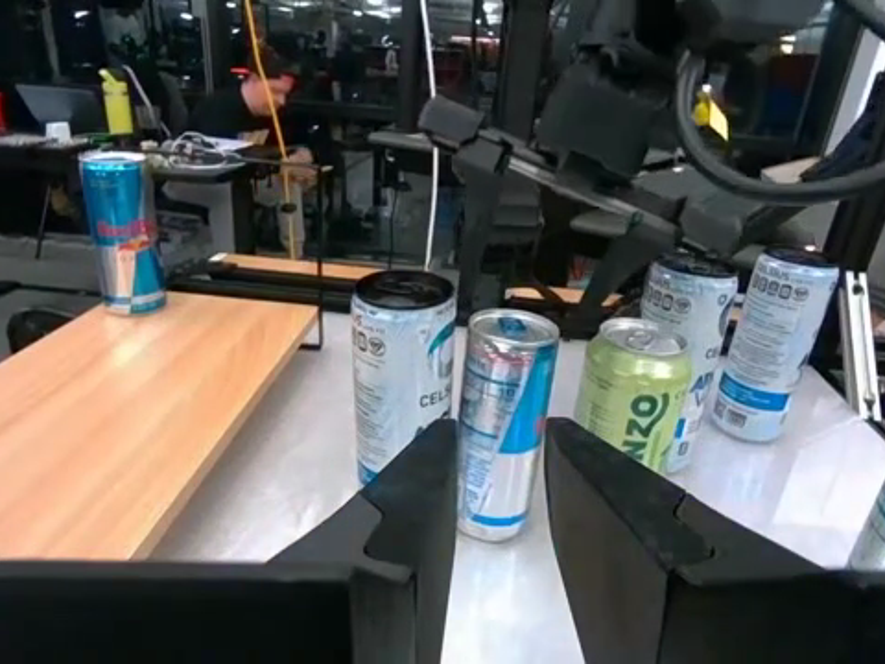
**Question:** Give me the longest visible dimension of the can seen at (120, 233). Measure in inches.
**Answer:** About 5 in.

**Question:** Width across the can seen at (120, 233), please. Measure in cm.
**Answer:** About 5 cm.

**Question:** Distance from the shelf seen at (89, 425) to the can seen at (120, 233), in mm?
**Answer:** About 202 mm.

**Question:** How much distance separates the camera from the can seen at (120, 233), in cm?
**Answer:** About 50 cm.

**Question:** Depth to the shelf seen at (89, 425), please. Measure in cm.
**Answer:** About 37 cm.

